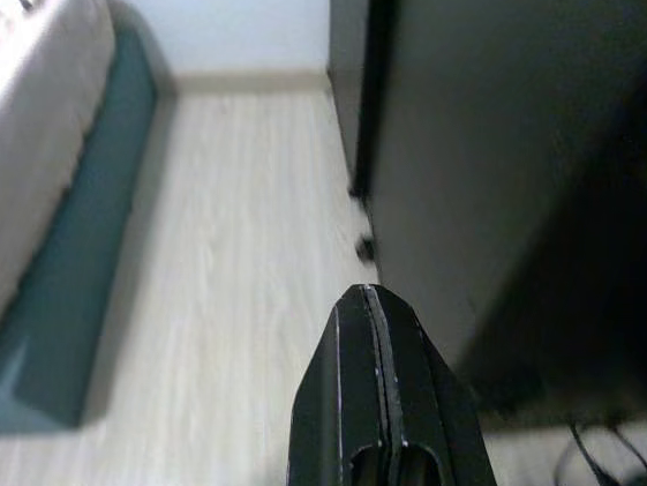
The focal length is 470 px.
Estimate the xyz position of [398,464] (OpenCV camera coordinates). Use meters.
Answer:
(0.010, 0.031, 0.067)

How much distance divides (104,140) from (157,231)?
21.6cm

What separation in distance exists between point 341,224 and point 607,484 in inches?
26.00

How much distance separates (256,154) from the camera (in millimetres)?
1206

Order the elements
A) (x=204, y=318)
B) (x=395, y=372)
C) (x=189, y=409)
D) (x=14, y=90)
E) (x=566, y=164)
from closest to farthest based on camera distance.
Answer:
(x=395, y=372) < (x=566, y=164) < (x=14, y=90) < (x=189, y=409) < (x=204, y=318)

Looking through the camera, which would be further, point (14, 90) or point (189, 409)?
point (189, 409)

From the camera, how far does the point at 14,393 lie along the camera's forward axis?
2.074 ft

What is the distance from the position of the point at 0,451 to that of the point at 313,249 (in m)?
0.64

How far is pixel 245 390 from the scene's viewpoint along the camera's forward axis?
0.84m

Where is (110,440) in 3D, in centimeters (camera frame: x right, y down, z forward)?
(-34.7, 32.1, 78.6)

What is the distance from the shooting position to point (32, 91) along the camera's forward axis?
754 millimetres

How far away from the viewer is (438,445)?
68mm

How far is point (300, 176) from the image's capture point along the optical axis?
1.16 m

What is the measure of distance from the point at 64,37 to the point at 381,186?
0.62 metres

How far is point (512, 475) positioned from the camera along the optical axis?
2.497 feet

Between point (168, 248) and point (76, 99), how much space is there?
0.33 meters

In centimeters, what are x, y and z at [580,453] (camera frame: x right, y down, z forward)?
(42.3, 34.5, 78.6)

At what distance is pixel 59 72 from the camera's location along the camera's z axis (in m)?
0.82

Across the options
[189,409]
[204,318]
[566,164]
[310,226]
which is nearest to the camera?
[566,164]

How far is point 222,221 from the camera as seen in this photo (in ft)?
3.52

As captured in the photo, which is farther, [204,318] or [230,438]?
[204,318]

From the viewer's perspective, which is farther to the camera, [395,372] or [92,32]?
[92,32]

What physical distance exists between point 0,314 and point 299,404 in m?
0.73
